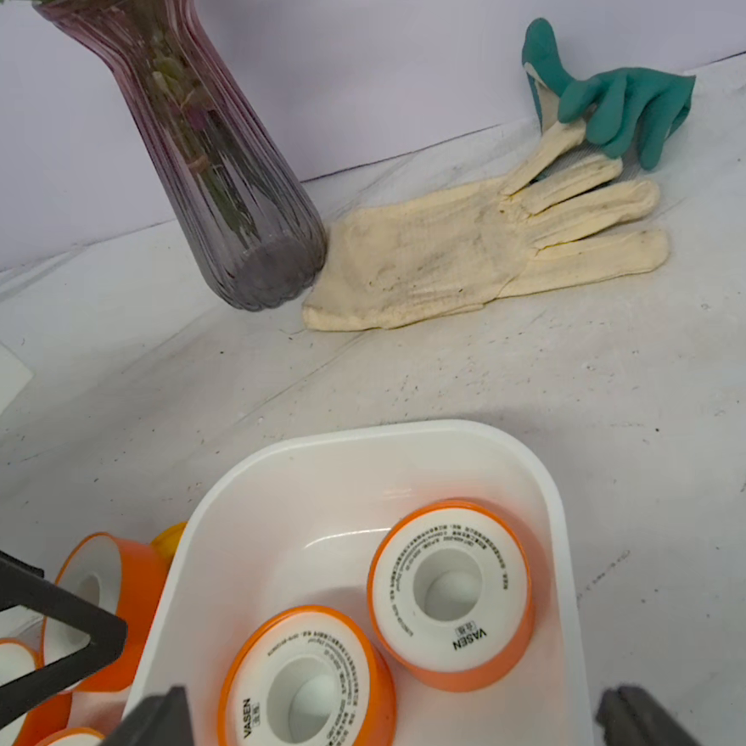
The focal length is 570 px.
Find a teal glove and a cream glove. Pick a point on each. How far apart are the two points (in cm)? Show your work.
Teal glove: at (636, 98), depth ≈ 38.6 cm
Cream glove: at (507, 235), depth ≈ 40.0 cm
Difference across the image ≈ 11.9 cm
Depth difference = 40.0 - 38.6 = 1.4 cm
Distance = sqrt(difference across the image^2 + depth difference^2) = sqrt(11.9^2 + 1.4^2) = 12.0 cm
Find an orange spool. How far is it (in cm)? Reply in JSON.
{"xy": [308, 692], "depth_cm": 25.0}
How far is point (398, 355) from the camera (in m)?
0.377
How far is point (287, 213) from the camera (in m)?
0.425
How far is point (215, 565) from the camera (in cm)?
26.5
